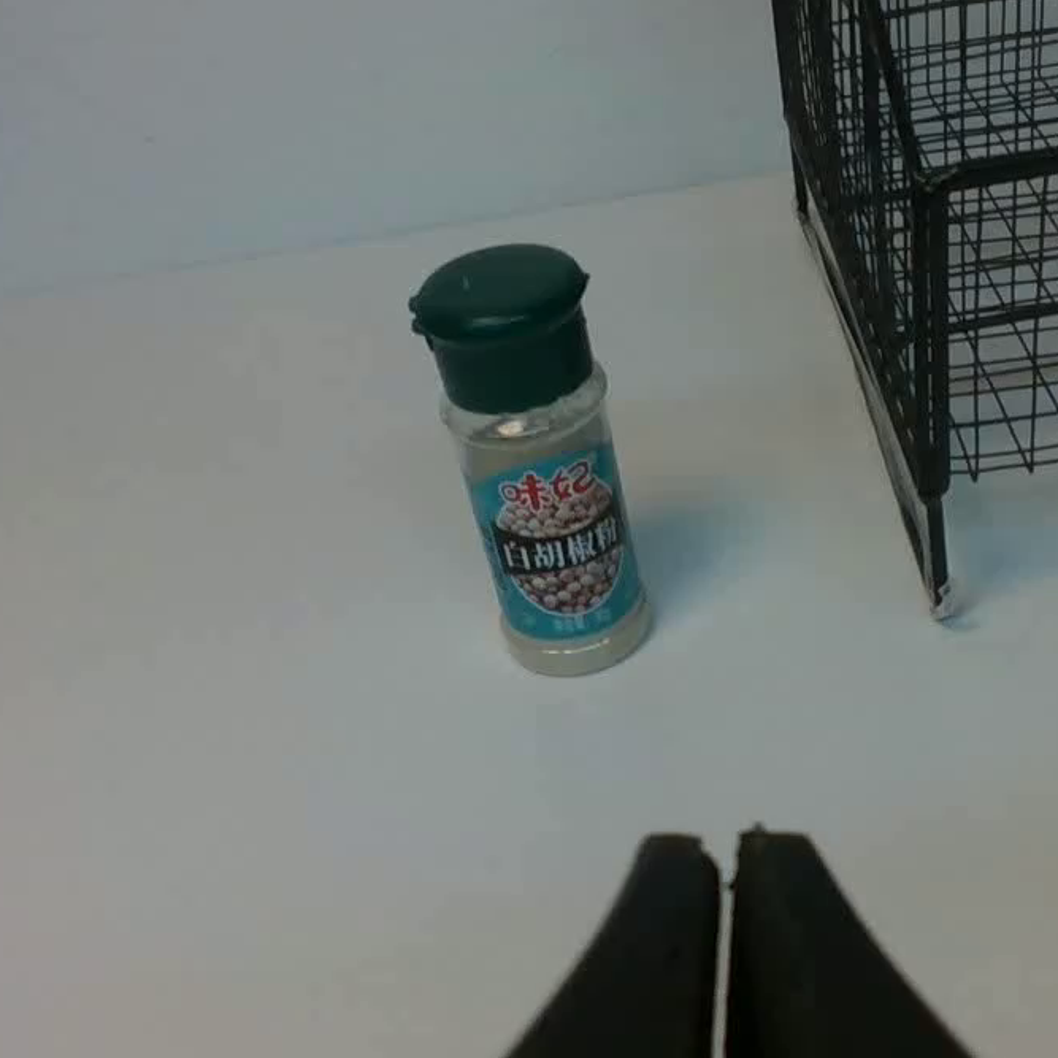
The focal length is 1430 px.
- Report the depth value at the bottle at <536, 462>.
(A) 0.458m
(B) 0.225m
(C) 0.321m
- C
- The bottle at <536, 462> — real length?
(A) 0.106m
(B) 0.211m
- A
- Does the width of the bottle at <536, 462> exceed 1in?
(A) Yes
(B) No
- A
